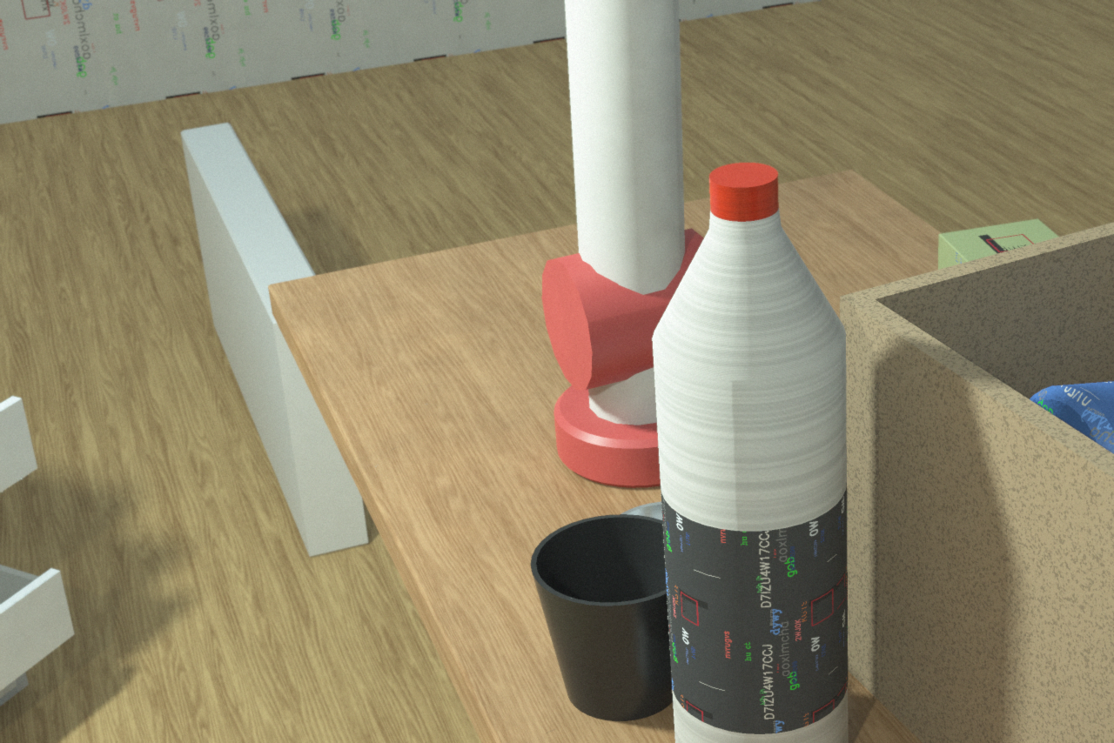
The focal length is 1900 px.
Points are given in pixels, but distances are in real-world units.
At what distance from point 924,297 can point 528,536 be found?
33.6 centimetres

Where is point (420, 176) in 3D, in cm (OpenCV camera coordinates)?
(-24.6, -35.3, 342.5)

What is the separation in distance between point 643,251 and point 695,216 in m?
0.457

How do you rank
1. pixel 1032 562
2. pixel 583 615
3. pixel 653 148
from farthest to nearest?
pixel 653 148, pixel 583 615, pixel 1032 562

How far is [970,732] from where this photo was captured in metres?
0.913

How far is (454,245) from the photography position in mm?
3126

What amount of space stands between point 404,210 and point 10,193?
77.7cm

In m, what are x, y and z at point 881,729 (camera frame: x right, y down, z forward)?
(0.166, 0.184, 0.973)

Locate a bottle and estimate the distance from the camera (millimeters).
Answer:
(754, 481), 850 millimeters

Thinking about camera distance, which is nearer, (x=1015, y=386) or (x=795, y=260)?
(x=795, y=260)

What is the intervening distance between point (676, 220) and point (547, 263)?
0.305ft

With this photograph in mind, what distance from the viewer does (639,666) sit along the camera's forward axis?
0.973 m

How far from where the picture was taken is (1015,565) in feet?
2.752

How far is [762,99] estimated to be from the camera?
144.00 inches

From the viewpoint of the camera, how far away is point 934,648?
926 millimetres

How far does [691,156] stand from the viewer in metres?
3.414

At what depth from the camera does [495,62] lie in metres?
3.993

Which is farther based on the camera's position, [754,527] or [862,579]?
[862,579]
